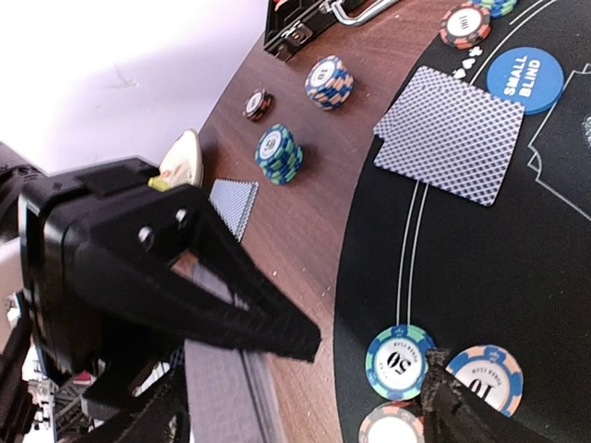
[request] What's the range from the camera to the blue small blind disc at (524, 78)? Answer in a sentence.
[reply] The blue small blind disc at (524, 78) is at a depth of 5.3 inches.
[request] depth of the red chip at (258, 103)
Answer in a sentence.
[reply] The z-distance from the camera to the red chip at (258, 103) is 13.3 inches.
[request] What's the distance between the red chip at (258, 103) and the blue small blind disc at (524, 78)? Answer in a sentence.
[reply] The estimated distance from the blue small blind disc at (524, 78) to the red chip at (258, 103) is 10.7 inches.
[request] Is the green chip at (399, 351) nearer the camera than the surface at (347, 53) is? (yes/no)
[reply] Yes
[request] What depth does the camera see the surface at (488, 121) at? Answer in a sentence.
[reply] Relative to the camera, the surface at (488, 121) sits at a depth of 5.8 inches.
[request] Give the depth of the card at (450, 134) relative to the camera. Answer in a sentence.
[reply] The picture puts the card at (450, 134) at a depth of 6.6 inches.
